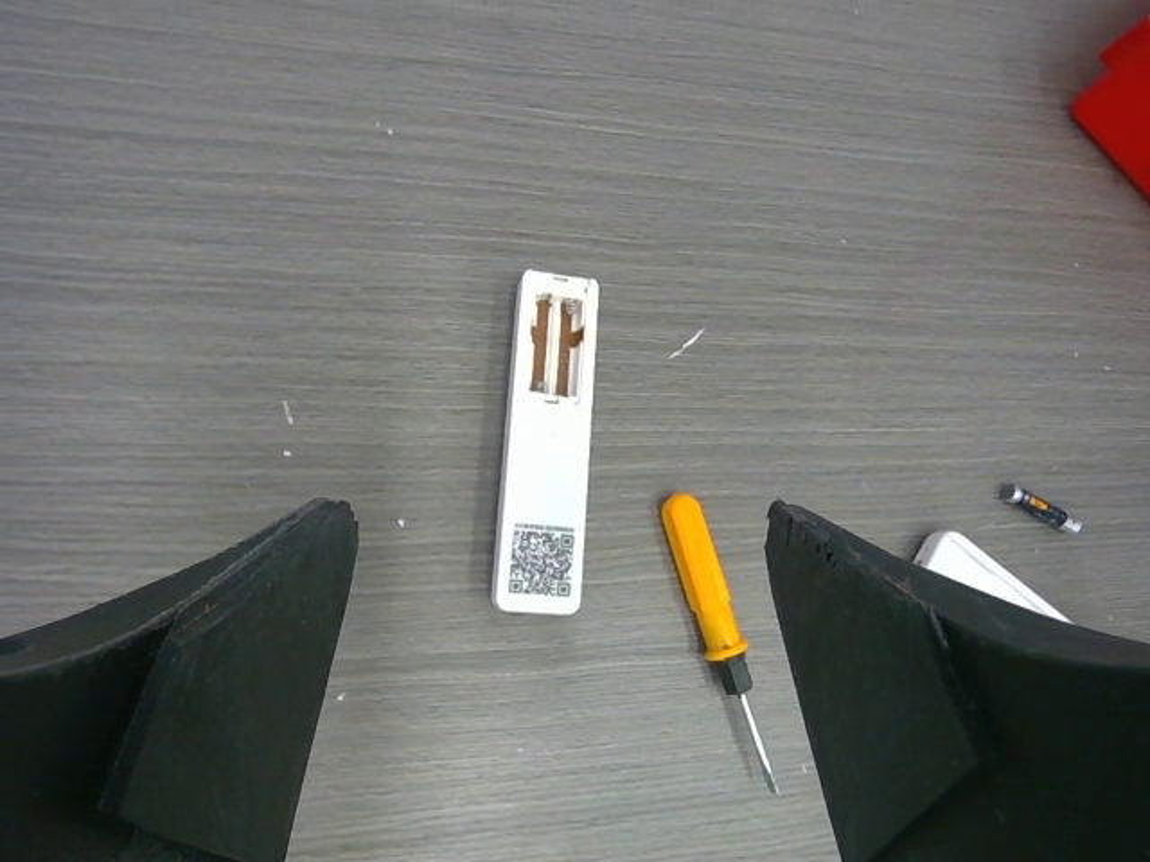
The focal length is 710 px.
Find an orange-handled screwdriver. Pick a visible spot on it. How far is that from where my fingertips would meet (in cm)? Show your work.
Where the fingertips would meet: pixel (560, 521), depth ≈ 14.9 cm
Orange-handled screwdriver: pixel (685, 521), depth ≈ 31.0 cm
Ahead = object depth - fingertip depth = 31.0 - 14.9 = 16.1 cm
Right of the fingertips ≈ 5.1 cm
Down from the fingertips ≈ 2.0 cm
Straight-line distance = sqrt(ahead^2 + right^2 + down^2) = sqrt(16.1^2 + 5.1^2 + 2.0^2) = 17.0 cm
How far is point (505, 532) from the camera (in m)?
0.286
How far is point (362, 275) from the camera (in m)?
0.317
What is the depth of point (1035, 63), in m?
0.440
